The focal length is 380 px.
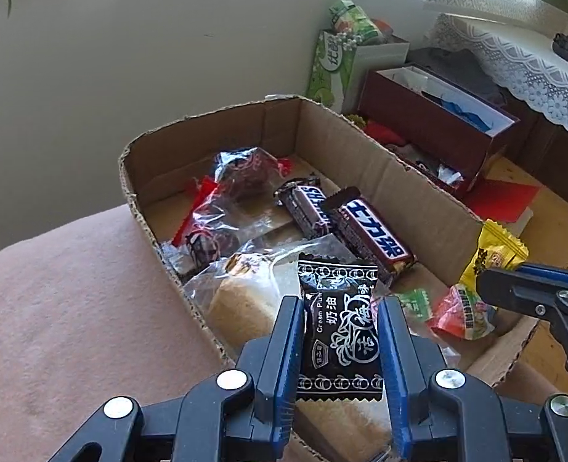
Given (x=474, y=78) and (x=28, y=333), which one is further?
(x=474, y=78)

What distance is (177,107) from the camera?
685mm

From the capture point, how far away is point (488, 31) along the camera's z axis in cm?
83.8

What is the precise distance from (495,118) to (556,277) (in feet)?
2.378

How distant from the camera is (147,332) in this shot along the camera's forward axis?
0.221 metres

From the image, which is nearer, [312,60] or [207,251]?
[207,251]

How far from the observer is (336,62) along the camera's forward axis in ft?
2.470

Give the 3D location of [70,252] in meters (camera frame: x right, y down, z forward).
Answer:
(-0.162, 0.018, 0.254)

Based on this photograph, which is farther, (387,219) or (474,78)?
(474,78)

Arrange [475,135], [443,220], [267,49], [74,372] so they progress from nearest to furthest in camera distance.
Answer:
[74,372] → [443,220] → [475,135] → [267,49]

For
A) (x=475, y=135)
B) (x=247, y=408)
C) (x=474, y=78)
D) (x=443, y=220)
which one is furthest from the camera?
(x=474, y=78)

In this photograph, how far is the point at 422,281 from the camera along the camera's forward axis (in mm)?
255

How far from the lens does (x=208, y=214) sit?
0.771 feet

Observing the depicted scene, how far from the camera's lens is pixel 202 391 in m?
0.079

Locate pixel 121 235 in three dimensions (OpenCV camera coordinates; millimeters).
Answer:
(-125, 5, 272)

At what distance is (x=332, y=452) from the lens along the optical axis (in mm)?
137

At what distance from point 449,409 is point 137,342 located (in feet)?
0.637

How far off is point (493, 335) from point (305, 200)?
0.539 feet

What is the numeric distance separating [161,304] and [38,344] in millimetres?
92

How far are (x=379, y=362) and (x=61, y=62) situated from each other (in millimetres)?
622

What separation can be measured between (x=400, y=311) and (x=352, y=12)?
766 millimetres

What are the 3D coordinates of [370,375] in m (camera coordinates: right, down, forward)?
(0.025, 0.044, 0.108)

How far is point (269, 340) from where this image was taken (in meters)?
0.099
